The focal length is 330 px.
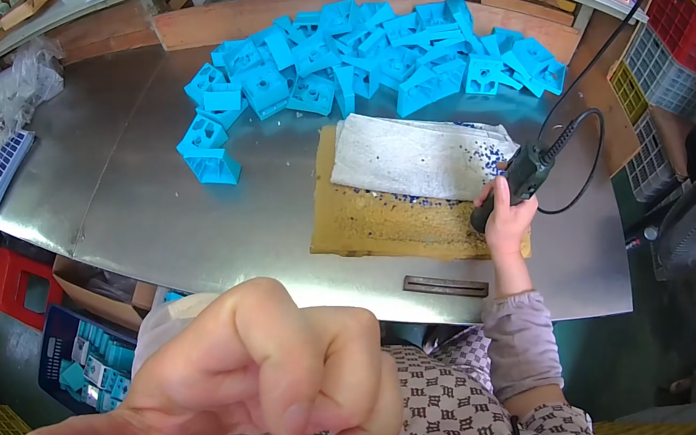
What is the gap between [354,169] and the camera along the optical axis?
553 millimetres

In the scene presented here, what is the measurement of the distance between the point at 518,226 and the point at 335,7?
604 mm

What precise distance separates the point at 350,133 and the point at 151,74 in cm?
67.0

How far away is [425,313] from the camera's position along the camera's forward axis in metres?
0.487

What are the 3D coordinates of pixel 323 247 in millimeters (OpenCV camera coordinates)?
(-39, 48, 523)

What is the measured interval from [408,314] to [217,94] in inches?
22.36

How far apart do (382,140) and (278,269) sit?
11.40 inches

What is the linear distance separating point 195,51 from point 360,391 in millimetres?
1000

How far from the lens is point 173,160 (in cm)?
63.3

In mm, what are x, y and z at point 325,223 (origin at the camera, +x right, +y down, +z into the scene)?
(-37, 10, 534)

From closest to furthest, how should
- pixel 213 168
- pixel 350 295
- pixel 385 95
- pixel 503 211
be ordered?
1. pixel 503 211
2. pixel 350 295
3. pixel 213 168
4. pixel 385 95

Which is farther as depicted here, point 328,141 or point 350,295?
point 328,141

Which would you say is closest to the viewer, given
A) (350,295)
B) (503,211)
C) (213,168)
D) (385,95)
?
(503,211)

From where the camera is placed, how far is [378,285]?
20.06 inches

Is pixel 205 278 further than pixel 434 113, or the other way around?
pixel 434 113

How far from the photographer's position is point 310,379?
6.7cm

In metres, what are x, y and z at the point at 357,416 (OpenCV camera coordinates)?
(0.003, 0.055, 0.078)

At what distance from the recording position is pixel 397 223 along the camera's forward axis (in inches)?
21.19

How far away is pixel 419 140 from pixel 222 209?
1.266ft

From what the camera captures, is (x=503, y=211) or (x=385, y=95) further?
(x=385, y=95)

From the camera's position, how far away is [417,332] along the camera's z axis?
119.7cm

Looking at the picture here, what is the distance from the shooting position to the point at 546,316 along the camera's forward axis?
1.210 feet

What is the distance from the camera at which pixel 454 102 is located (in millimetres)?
708
